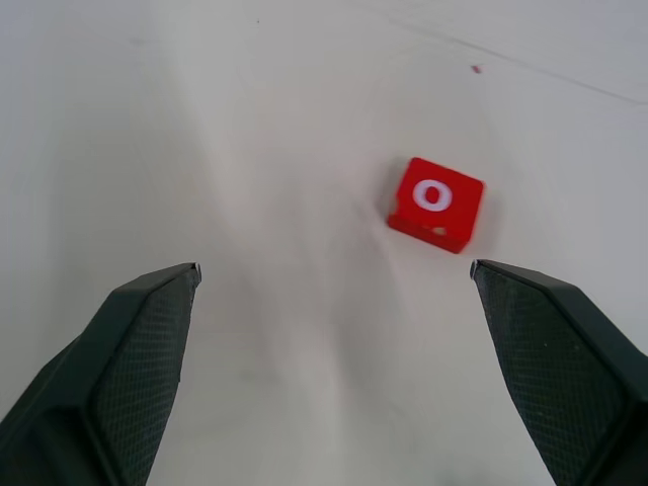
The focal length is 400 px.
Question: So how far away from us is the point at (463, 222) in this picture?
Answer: 142 mm

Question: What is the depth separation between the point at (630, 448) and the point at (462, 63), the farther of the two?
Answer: 138 mm

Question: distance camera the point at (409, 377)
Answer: 124 mm

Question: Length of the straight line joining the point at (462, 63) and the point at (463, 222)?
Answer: 98 mm

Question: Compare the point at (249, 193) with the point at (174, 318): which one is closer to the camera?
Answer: the point at (174, 318)

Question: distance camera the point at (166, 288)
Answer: 81 mm

